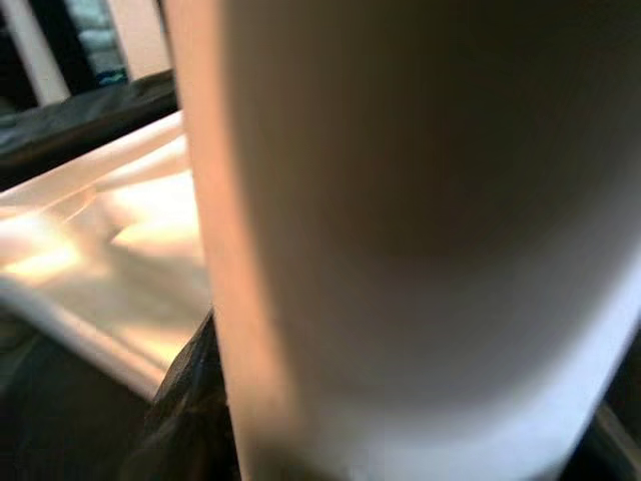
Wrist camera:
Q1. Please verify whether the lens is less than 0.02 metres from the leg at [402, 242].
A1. No.

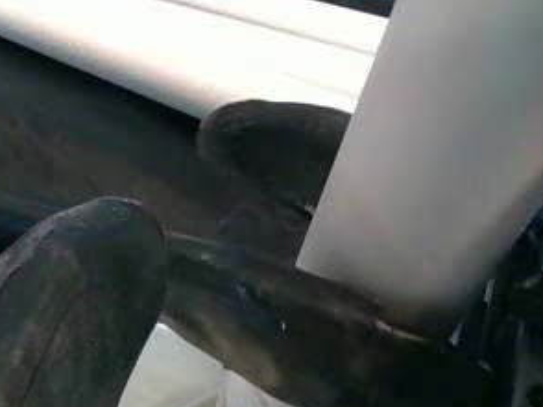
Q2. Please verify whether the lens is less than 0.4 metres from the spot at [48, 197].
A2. Yes.

